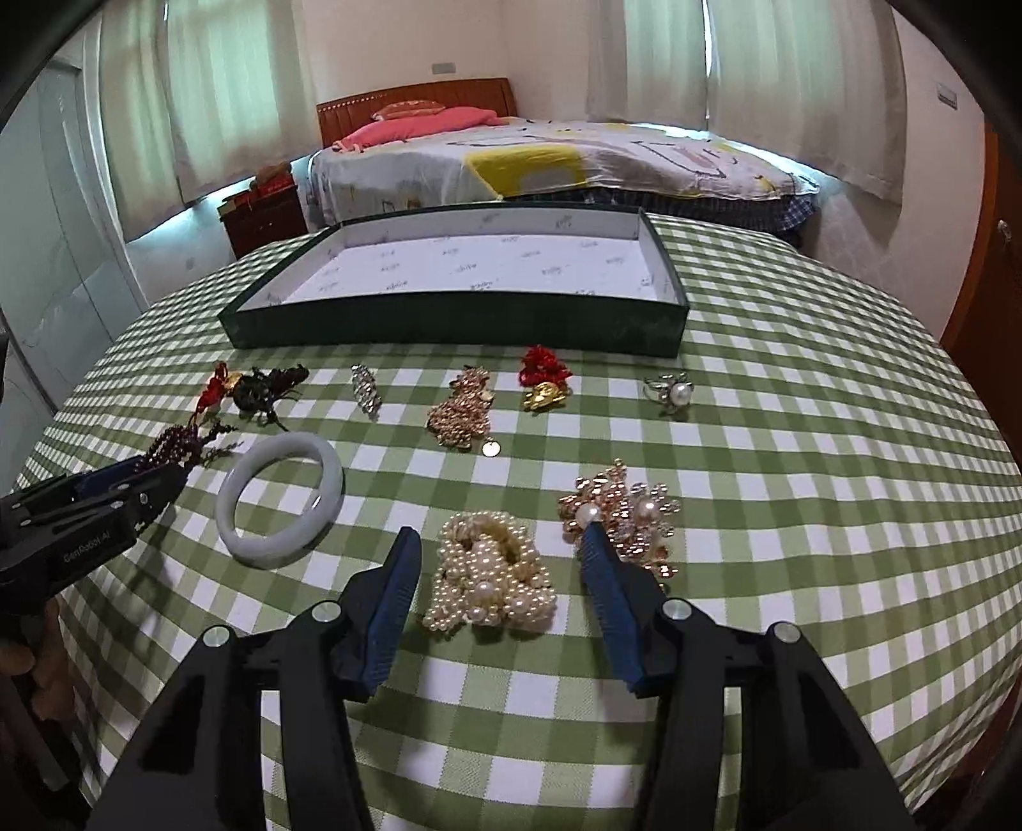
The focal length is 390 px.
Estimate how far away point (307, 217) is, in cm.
192.6
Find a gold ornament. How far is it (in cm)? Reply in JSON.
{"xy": [633, 518], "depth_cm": 12.3}
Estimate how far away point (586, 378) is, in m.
0.197
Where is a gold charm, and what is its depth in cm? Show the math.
Position in the image: (544, 394)
Endpoints: (523, 403), (564, 387)
Size in pixels = √((564 − 523)² + (403 − 387)²) = 44 px
Physical size ≈ 2.2 cm
Depth = focal length × physical size / size in pixels = 390 × 2.2 / 44 = 19.5 cm
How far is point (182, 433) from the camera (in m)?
0.187
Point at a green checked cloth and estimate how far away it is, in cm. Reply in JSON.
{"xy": [824, 532], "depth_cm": 12.0}
